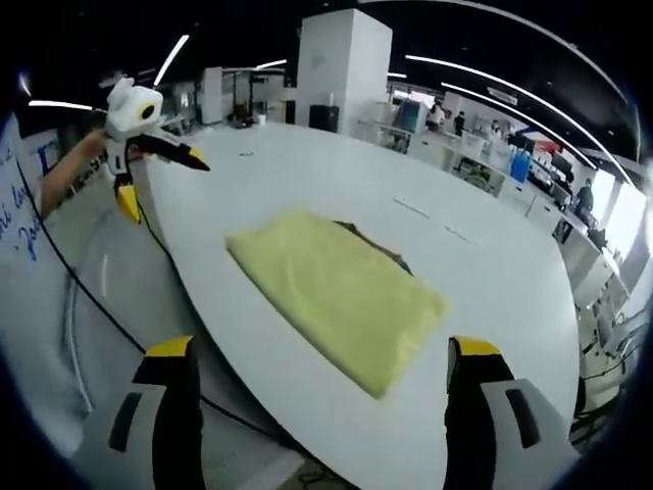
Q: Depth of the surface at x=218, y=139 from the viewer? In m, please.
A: Roughly 1.14 m.
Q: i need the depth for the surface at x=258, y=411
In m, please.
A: The depth is 0.18 m.
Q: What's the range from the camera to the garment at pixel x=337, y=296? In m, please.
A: It's 0.32 m away.
